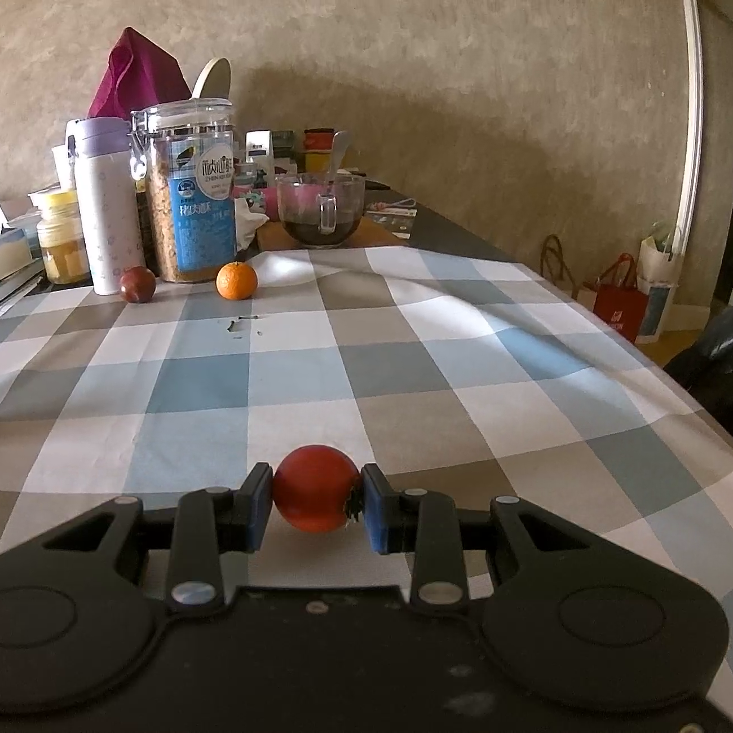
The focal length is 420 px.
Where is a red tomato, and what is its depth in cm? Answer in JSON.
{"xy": [316, 488], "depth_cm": 12.9}
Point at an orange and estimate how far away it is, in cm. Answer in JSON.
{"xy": [236, 281], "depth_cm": 36.7}
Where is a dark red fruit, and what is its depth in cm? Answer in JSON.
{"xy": [137, 285], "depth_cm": 36.6}
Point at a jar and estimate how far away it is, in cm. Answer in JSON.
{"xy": [194, 192], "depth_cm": 36.7}
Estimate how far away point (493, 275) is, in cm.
44.2
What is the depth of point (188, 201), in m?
0.370
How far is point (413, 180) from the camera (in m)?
1.447
